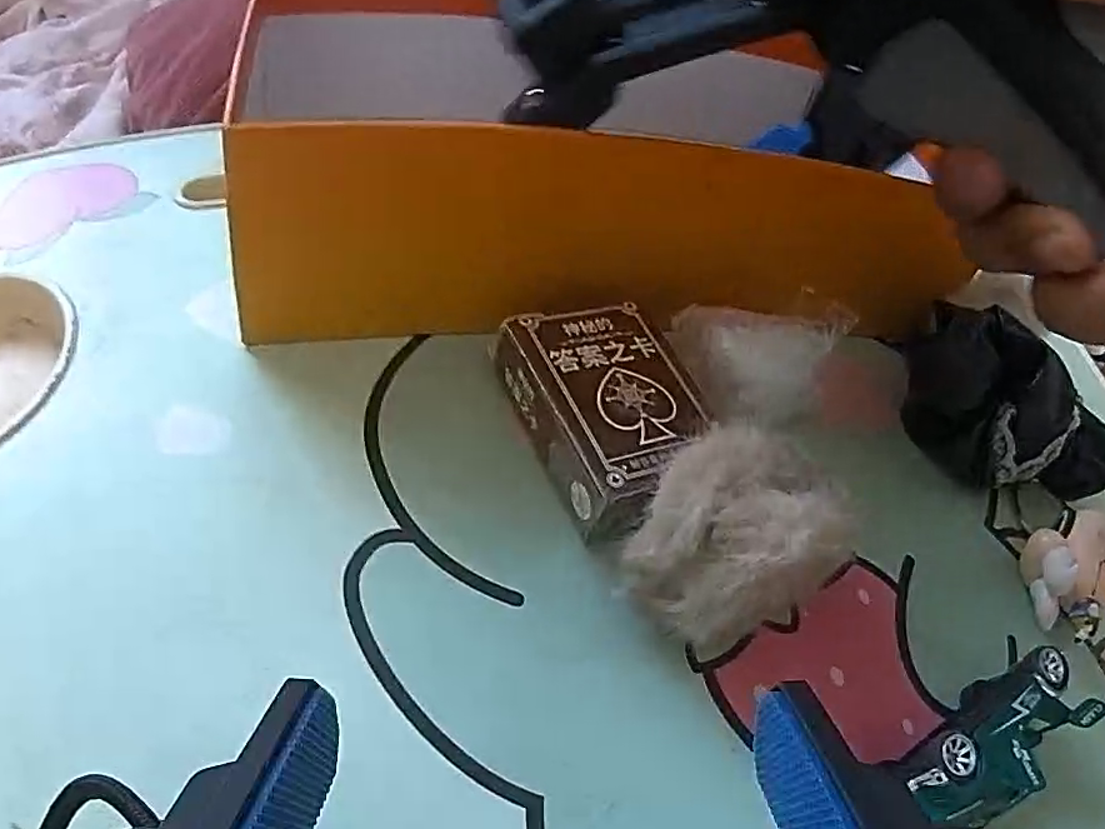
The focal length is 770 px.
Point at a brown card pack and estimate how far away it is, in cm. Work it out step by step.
Location: (601, 400)
Opposite edges: (534, 447), (682, 366)
Size in the image = √((682 − 534)² + (447 − 366)²) = 169 px
Physical size ≈ 4.2 cm
Depth = focal length × physical size / size in the image = 770 × 4.2 / 169 = 19.1 cm
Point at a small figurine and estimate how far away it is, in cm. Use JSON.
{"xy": [1076, 557], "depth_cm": 17.9}
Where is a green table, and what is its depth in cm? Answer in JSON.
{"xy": [45, 600], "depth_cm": 14.2}
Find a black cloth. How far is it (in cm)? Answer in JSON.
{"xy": [1008, 400], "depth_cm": 19.9}
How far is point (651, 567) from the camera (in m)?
0.156
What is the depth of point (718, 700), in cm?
16.3
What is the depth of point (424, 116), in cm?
26.9
